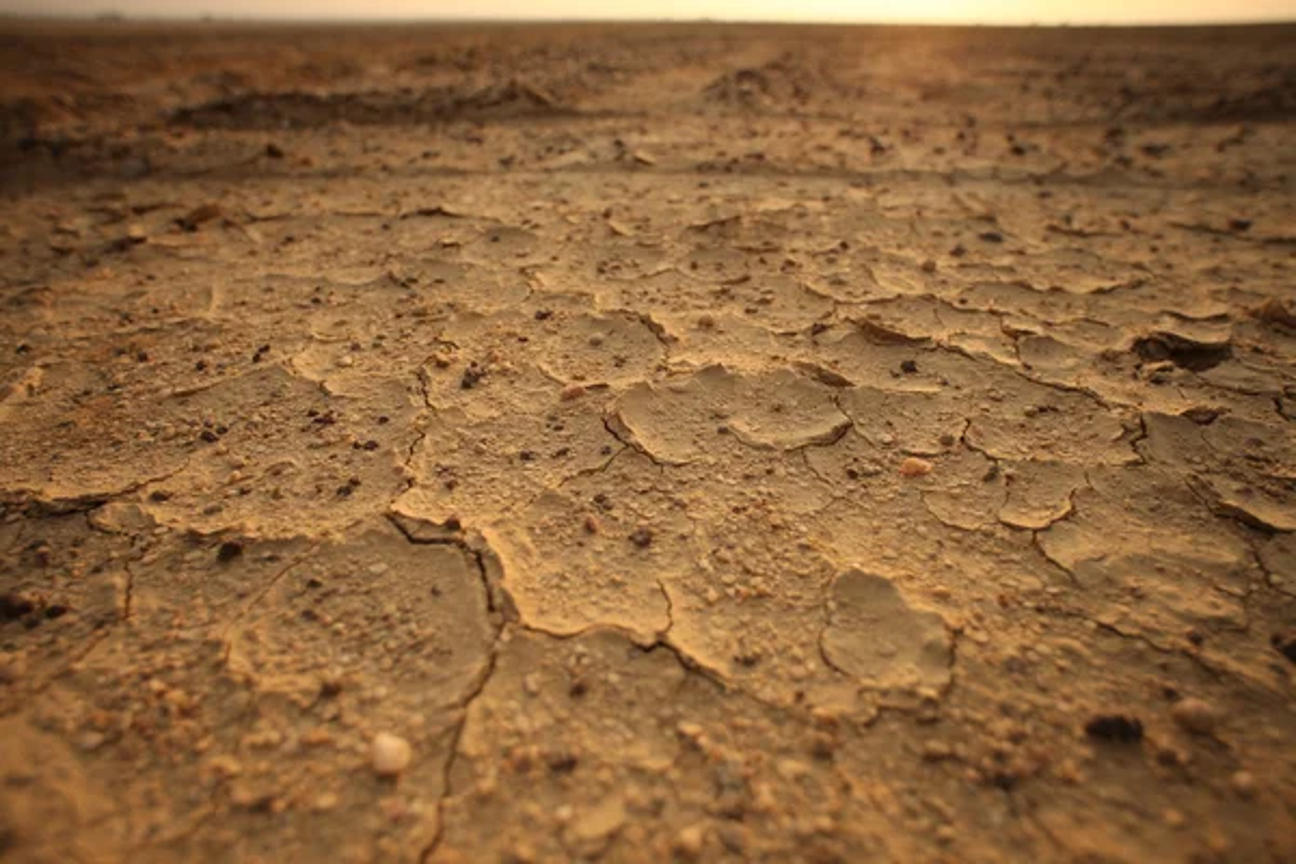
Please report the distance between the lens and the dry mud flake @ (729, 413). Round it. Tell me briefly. 0.55 m, roughly.
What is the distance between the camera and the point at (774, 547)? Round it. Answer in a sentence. The depth is 0.46 m.
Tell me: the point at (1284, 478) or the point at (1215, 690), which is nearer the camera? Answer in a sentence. The point at (1215, 690) is the nearer one.
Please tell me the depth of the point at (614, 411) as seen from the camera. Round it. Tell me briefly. Approximately 0.56 m.
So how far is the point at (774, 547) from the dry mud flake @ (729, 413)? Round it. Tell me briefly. Roughly 0.13 m in a straight line.
